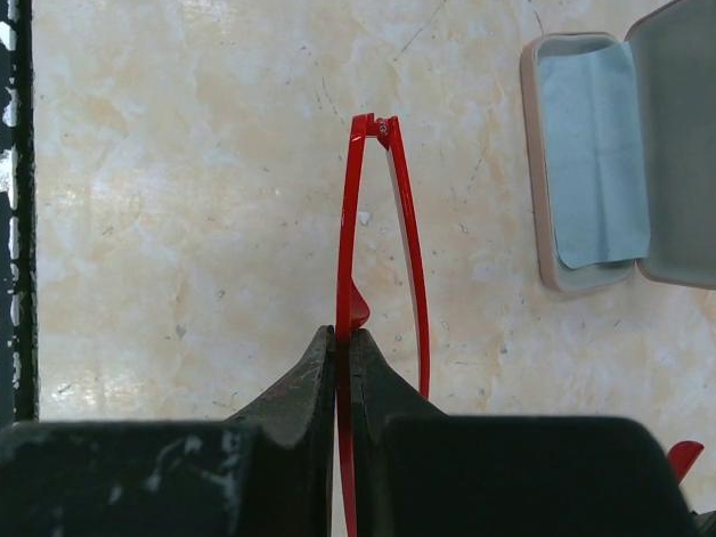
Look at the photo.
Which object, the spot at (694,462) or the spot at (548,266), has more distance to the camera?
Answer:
the spot at (694,462)
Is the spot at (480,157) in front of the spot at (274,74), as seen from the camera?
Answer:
no
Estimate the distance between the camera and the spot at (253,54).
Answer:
9.2 inches
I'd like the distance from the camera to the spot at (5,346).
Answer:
8.2 inches
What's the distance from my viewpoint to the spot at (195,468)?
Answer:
1.2 inches
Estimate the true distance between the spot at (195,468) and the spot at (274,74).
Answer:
9.5 inches
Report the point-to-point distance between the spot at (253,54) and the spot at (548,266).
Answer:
8.6 inches
